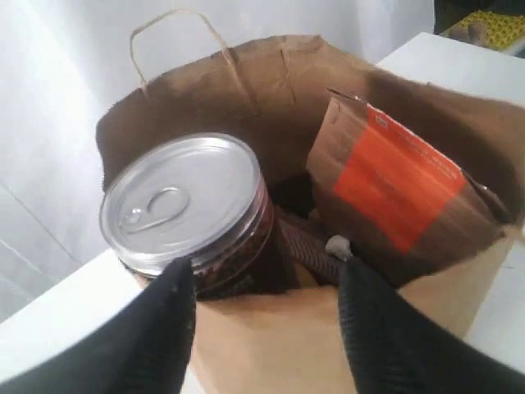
**What depth would a depth sensor at the camera report for the orange-labelled brown pouch at (393,189)?
[A] 14 centimetres
[B] 25 centimetres**
B

**In which lateral direction, left or right, does the orange-labelled brown pouch at (393,189) sit relative to the gripper?
[A] left
[B] right**
B

